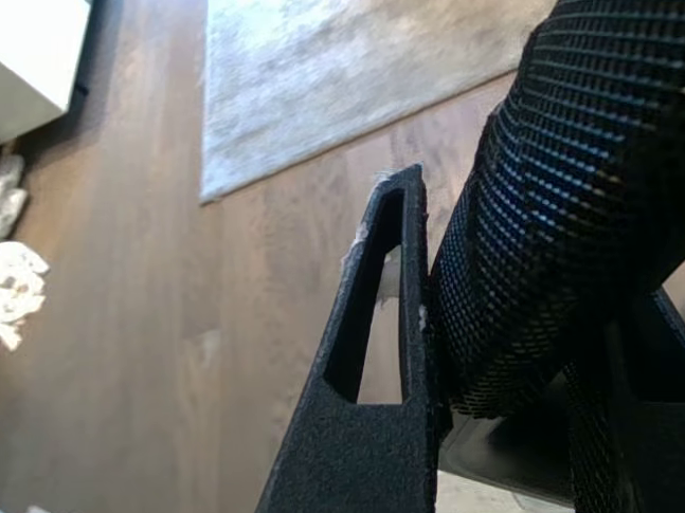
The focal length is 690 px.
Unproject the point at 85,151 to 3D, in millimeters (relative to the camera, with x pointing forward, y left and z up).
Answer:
(2566, 916, 383)

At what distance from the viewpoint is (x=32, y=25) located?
253.4 centimetres

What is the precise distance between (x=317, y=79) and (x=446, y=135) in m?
0.560

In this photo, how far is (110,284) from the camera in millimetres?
2130

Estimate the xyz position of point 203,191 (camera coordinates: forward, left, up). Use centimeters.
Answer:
(213.4, 41.4, 20.1)

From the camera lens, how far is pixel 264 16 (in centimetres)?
245.5

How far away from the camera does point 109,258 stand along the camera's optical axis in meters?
2.192

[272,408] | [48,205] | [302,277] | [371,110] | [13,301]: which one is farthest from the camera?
[48,205]

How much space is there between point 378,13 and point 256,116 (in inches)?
20.10

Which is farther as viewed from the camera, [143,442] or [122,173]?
[122,173]

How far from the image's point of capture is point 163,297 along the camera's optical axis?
1.988 meters

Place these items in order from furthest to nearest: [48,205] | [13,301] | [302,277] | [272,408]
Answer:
1. [48,205]
2. [13,301]
3. [302,277]
4. [272,408]

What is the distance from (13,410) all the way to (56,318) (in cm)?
28.0

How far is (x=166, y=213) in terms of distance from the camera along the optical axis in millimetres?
2169

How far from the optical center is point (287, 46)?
2302 millimetres

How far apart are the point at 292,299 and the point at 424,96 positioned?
2.187 feet

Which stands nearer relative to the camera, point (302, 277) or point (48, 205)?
point (302, 277)

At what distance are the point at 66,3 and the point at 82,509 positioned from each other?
1.929 m

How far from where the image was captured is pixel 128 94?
2627 millimetres

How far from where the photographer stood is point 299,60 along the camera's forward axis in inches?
87.87

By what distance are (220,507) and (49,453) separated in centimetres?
59.7

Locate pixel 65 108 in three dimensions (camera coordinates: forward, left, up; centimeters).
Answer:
(253.7, 97.8, 53.4)

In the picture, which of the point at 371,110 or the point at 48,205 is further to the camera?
the point at 48,205
